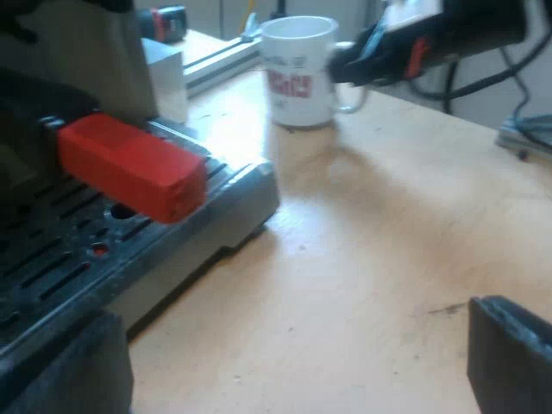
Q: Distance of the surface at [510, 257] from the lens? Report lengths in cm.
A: 43.7 cm or so.
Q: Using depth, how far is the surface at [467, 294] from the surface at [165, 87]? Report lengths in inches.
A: roughly 13.4 in
